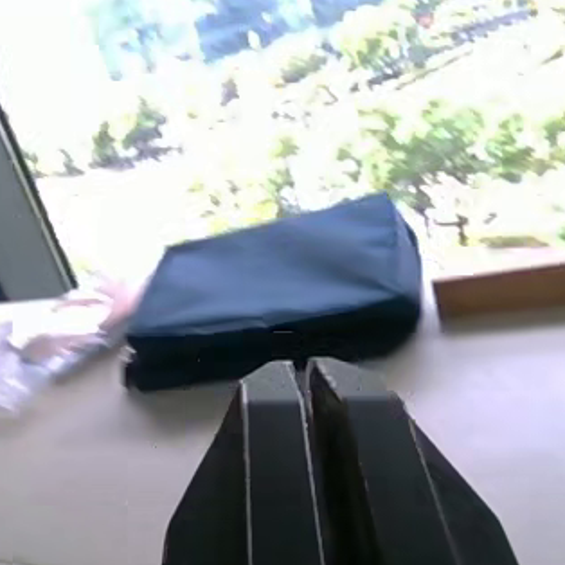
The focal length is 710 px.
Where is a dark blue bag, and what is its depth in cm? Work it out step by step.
Location: (279, 292)
Edge pixels: (126, 337), (420, 264)
Apparent size = √((420 − 126)² + (337 − 264)²) = 303 px
Real size ≈ 22.5 cm
Depth = focal length × real size ÷ apparent size = 710 × 22.5 ÷ 303 = 52.7 cm
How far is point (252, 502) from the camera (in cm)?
6.7
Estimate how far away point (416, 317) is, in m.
0.490
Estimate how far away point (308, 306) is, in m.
0.481
